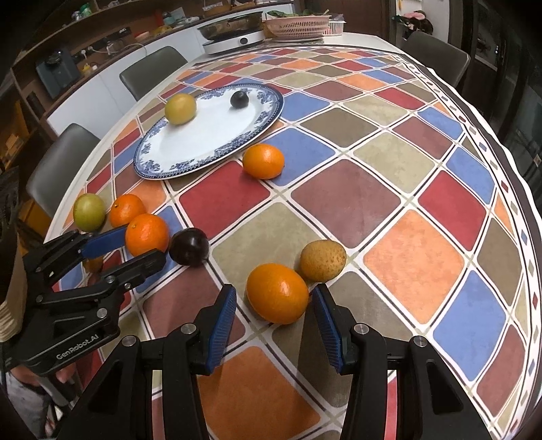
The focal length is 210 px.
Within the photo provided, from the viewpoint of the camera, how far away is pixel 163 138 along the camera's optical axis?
0.818 ft

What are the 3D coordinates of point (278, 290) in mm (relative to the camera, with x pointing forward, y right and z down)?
(102, 2, 29)

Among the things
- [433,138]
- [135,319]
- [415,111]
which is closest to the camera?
[135,319]

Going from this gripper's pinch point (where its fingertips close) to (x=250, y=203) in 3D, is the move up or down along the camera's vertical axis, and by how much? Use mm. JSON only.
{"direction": "up", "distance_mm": 61}

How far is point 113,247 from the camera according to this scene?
14.3 cm

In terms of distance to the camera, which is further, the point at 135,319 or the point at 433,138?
the point at 433,138

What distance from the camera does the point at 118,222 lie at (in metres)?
0.155

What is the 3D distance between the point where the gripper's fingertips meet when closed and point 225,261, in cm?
4.3

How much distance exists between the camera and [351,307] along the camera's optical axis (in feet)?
0.381

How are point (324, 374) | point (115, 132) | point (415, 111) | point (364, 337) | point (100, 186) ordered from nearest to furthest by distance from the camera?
point (364, 337)
point (324, 374)
point (415, 111)
point (100, 186)
point (115, 132)

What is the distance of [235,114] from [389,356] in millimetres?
285

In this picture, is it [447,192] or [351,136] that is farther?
[351,136]

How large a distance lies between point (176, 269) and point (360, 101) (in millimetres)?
291

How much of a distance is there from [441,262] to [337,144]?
14.2cm

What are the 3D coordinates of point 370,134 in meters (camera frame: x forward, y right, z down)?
(0.186, 0.101, -0.104)

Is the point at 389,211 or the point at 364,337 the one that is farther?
the point at 389,211

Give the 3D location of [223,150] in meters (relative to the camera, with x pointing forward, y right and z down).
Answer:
(0.190, -0.049, -0.082)

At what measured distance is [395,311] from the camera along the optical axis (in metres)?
0.108

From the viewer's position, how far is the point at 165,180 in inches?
8.00

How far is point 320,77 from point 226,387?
0.417m

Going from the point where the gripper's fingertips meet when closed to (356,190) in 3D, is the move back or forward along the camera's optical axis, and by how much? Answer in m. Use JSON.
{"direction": "forward", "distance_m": 0.026}

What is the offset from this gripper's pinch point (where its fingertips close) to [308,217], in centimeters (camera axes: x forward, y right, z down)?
(2.1, 2.4, -4.8)

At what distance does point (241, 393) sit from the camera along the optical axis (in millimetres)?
100

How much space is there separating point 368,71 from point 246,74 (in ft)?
0.810

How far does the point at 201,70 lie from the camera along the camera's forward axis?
1.455 ft

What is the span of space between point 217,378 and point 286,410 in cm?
4.8

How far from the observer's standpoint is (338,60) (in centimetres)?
33.0
